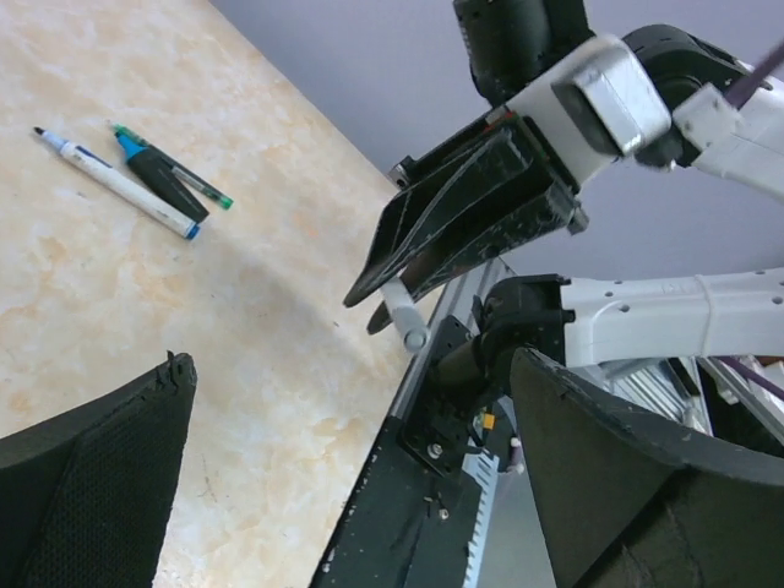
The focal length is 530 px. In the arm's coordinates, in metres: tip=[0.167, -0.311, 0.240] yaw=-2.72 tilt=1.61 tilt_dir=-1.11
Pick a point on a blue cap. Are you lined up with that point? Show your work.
Blue cap: at (132, 147)
Where the gripper would land if lowered vertically: (113, 562)
Error right in the image ≈ -0.087 m, after correcting for the viewing angle (in raw pixels, the point is right of the landing spot)
Error up in the image ≈ 0.300 m
Image right, in the arm's axes = (cos(yaw), sin(yaw)) = (cos(-2.72), sin(-2.72)) = (-0.912, -0.409)
Image up, in the arm's axes = (-sin(yaw), cos(yaw)) = (0.409, -0.912)
Move = error right × image right + error up × image up = -0.087 × (-0.912, -0.409) + 0.300 × (0.409, -0.912) = (0.202, -0.238) m
Target = tip + move = (0.167, -0.311) + (0.202, -0.238) = (0.369, -0.549) m
Length of the move = √(0.202² + (-0.238)²) = 0.312 m
Lined up (within 0.02 m)? 0.312 ≥ 0.02, so no
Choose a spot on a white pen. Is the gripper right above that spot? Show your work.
White pen: at (75, 153)
Where the gripper would land if lowered vertically: (113, 562)
Error right in the image ≈ -0.120 m
Error up in the image ≈ 0.261 m
Image right, in the arm's axes = (cos(yaw), sin(yaw)) = (cos(-2.72), sin(-2.72)) = (-0.912, -0.409)
Image up, in the arm's axes = (-sin(yaw), cos(yaw)) = (0.409, -0.912)
Move = error right × image right + error up × image up = -0.120 × (-0.912, -0.409) + 0.261 × (0.409, -0.912) = (0.216, -0.189) m
Target = tip + move = (0.167, -0.311) + (0.216, -0.189) = (0.383, -0.500) m
Length of the move = √(0.216² + (-0.189)²) = 0.287 m
Lined up (within 0.02 m)? 0.287 ≥ 0.02, so no
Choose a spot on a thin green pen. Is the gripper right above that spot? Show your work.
Thin green pen: at (186, 177)
Where the gripper would land if lowered vertically: (113, 562)
Error right in the image ≈ -0.038 m, after correcting for the viewing angle (in raw pixels, the point is right of the landing spot)
Error up in the image ≈ 0.305 m
Image right, in the arm's axes = (cos(yaw), sin(yaw)) = (cos(-2.72), sin(-2.72)) = (-0.912, -0.409)
Image up, in the arm's axes = (-sin(yaw), cos(yaw)) = (0.409, -0.912)
Move = error right × image right + error up × image up = -0.038 × (-0.912, -0.409) + 0.305 × (0.409, -0.912) = (0.159, -0.263) m
Target = tip + move = (0.167, -0.311) + (0.159, -0.263) = (0.326, -0.574) m
Length of the move = √(0.159² + (-0.263)²) = 0.307 m
Lined up (within 0.02 m)? 0.307 ≥ 0.02, so no
